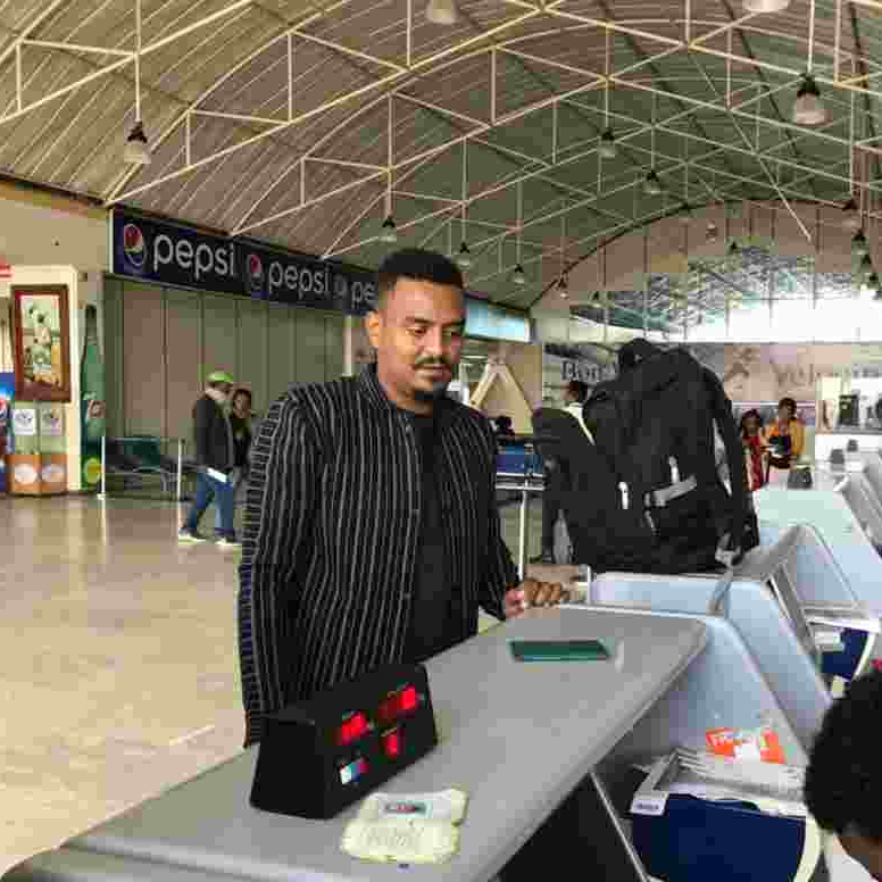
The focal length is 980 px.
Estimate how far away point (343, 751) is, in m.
1.016
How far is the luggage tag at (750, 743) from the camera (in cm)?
188.1
